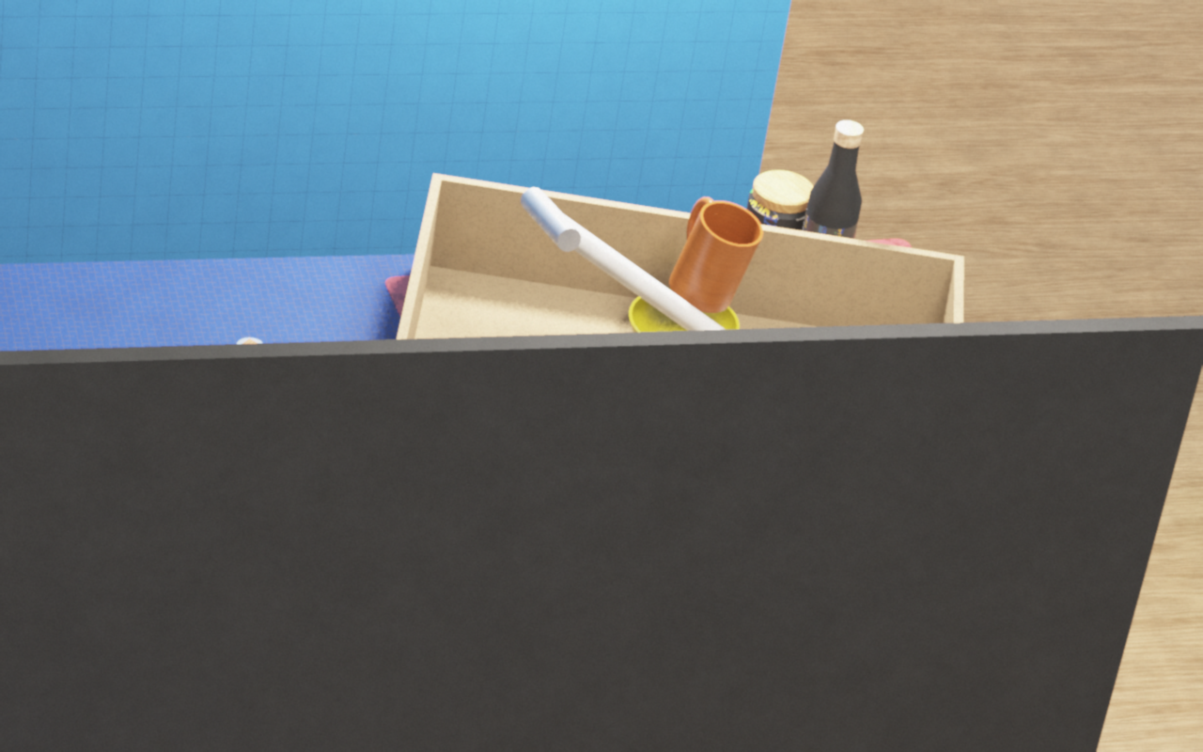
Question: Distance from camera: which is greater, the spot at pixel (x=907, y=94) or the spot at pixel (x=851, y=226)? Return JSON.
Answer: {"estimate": "spot at pixel (x=907, y=94)"}

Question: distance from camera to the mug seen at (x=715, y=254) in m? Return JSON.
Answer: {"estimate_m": 4.13}

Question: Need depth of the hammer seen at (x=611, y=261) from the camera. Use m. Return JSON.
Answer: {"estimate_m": 4.09}

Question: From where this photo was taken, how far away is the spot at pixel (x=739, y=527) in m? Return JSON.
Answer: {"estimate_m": 3.53}

